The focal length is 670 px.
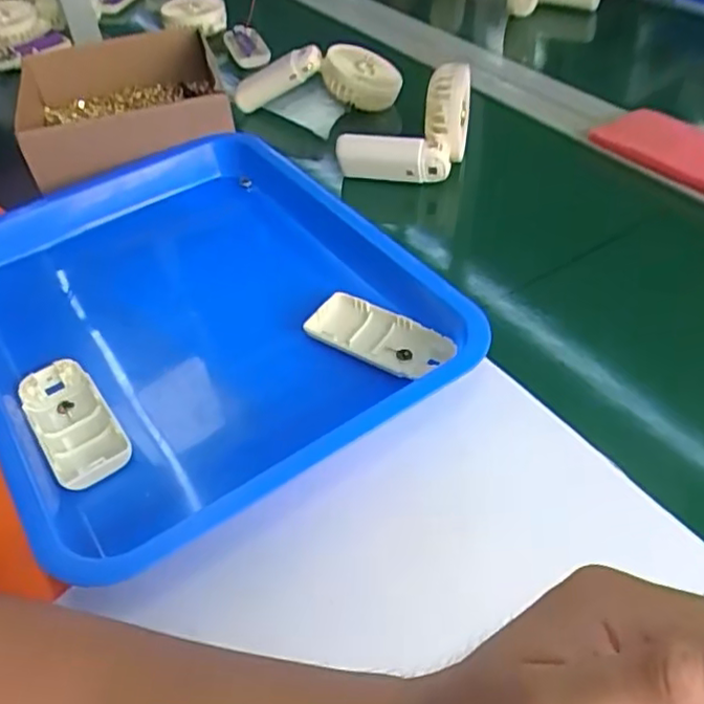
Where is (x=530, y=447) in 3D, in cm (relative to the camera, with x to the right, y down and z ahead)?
(11.1, 5.9, 41.7)

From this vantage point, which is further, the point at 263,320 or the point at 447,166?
the point at 263,320

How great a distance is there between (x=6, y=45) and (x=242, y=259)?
50.3 cm

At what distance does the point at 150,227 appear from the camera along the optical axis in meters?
0.71

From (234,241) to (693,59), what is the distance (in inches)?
29.80

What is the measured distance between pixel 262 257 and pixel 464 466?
13.50 inches

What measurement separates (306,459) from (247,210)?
318mm

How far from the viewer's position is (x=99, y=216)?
0.61 m

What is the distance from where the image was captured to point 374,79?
2.369ft

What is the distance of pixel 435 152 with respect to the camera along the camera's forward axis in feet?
1.96

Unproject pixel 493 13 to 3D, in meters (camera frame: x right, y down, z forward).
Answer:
(0.225, -0.538, 1.066)

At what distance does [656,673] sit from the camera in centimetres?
15.4

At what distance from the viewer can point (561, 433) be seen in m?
0.42

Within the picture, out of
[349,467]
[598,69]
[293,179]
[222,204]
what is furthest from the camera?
[598,69]

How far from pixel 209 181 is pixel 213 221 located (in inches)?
1.95

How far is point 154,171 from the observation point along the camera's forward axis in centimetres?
61.7

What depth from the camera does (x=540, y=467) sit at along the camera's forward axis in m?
0.41

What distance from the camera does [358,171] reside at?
641 millimetres

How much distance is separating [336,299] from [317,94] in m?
0.37

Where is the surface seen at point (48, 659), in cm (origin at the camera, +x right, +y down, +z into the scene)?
(-12.2, 12.4, 27.0)

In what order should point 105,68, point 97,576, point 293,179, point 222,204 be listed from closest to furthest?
point 97,576
point 293,179
point 222,204
point 105,68

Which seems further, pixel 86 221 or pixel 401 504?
pixel 86 221
